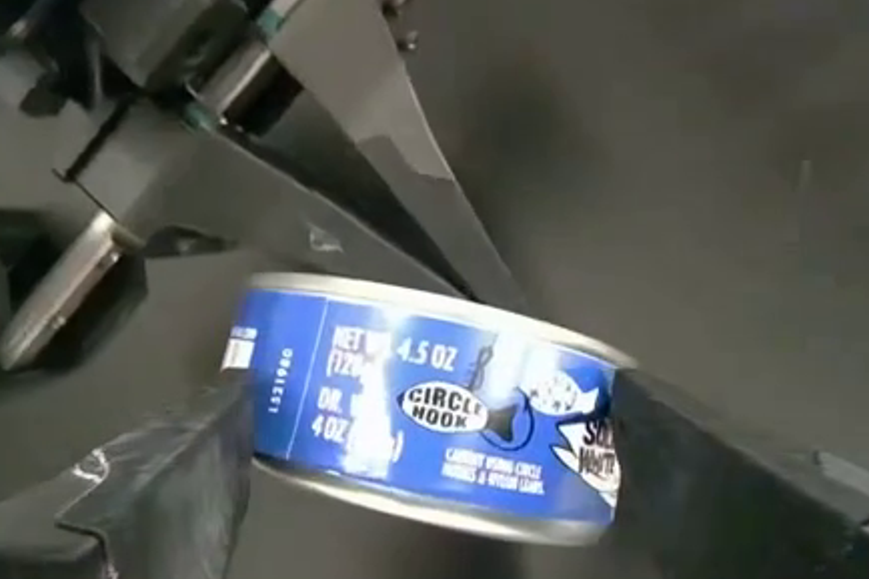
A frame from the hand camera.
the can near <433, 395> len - 0.067 m
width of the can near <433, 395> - 0.033 m
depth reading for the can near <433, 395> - 0.098 m
